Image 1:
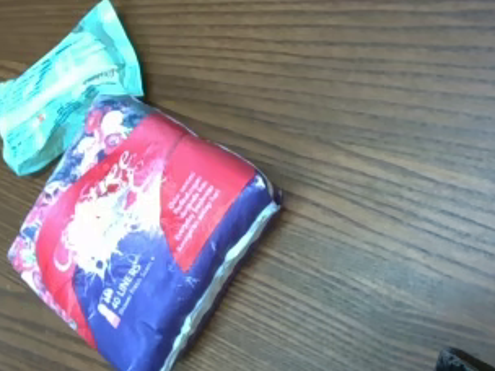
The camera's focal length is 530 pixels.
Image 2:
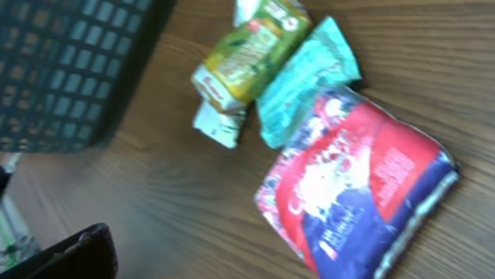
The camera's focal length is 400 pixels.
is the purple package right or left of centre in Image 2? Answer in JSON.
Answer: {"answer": "right"}
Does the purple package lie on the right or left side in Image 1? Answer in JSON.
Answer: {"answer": "left"}
